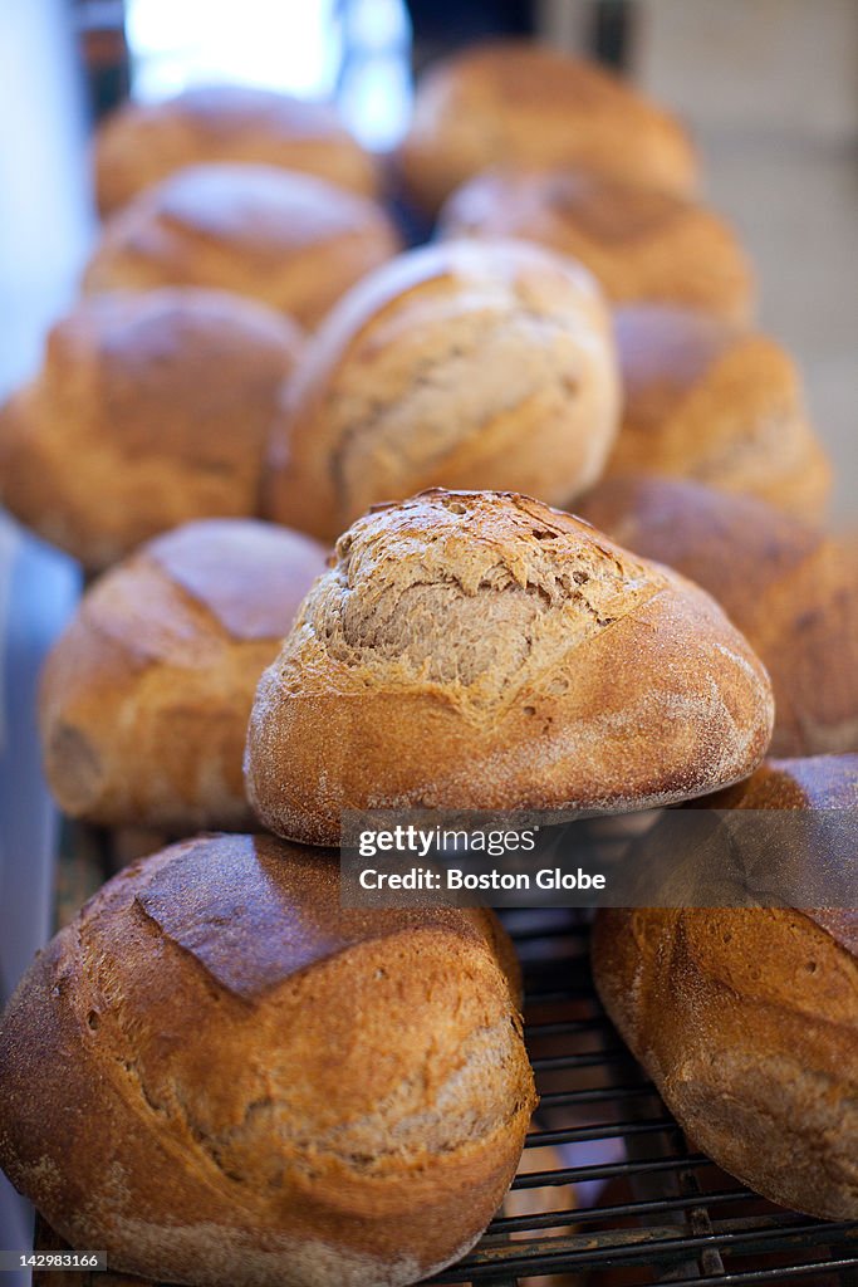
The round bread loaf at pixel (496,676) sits 714 mm from the camera.
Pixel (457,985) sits 716 mm from the camera.
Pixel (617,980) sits 790 mm from the camera.
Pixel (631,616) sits 740 mm from the camera.
